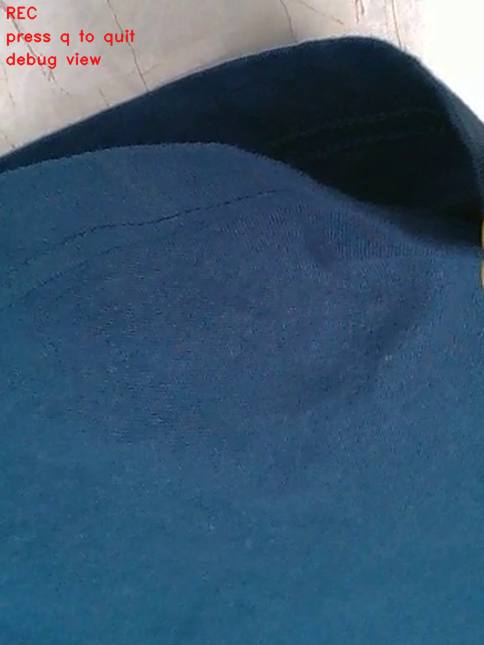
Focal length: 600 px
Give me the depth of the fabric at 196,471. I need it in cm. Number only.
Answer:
16.5
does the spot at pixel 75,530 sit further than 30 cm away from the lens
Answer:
no
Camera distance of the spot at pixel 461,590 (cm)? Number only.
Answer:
20.8
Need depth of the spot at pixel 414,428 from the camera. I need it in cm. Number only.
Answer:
16.8
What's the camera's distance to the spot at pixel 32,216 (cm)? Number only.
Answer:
12.6
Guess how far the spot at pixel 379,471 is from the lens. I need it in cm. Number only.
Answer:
17.5
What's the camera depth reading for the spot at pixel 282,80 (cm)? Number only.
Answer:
12.0
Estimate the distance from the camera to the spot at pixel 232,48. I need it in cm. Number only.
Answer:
11.8
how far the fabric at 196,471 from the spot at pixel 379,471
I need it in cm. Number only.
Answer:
5.2
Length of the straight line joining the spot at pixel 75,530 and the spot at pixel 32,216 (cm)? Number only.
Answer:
8.8
